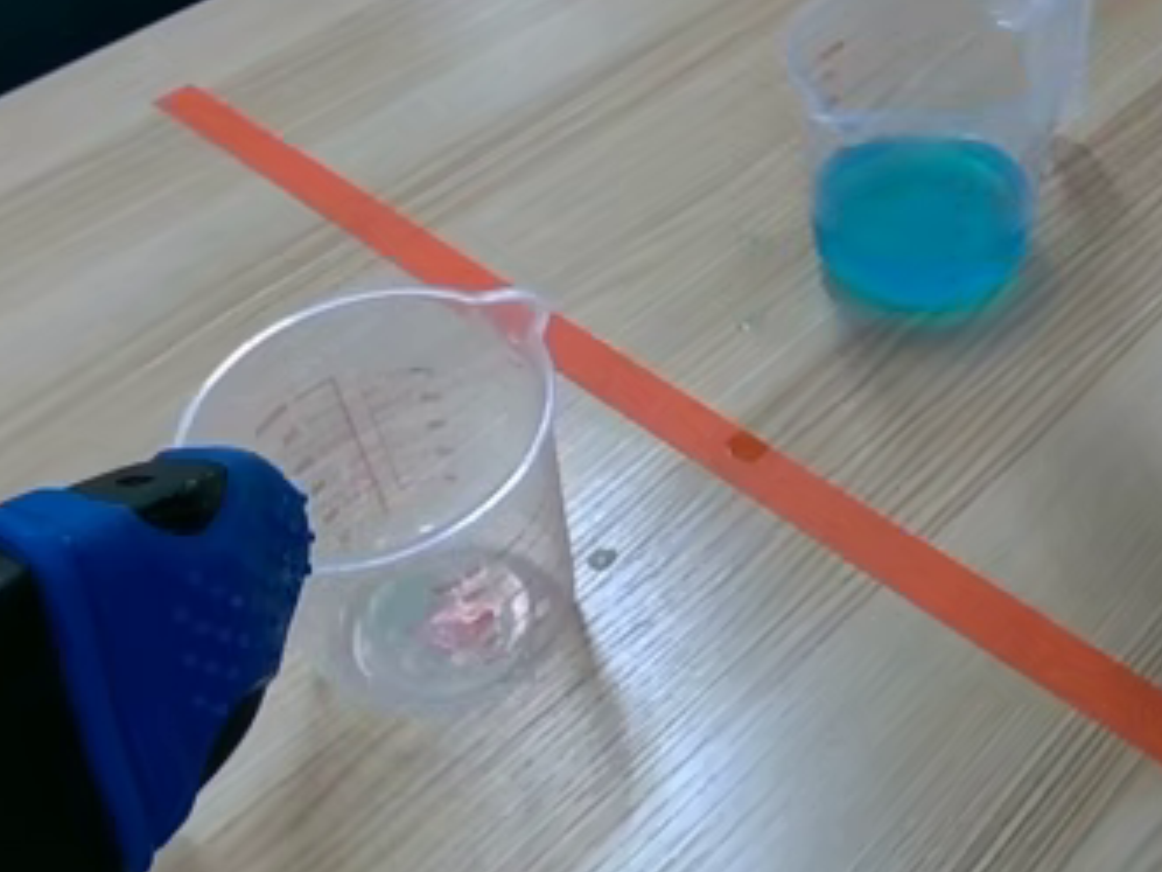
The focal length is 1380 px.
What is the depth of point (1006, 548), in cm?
40.0
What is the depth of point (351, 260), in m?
0.52
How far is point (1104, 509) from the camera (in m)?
0.41
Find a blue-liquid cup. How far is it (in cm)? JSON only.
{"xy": [936, 75], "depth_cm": 48.4}
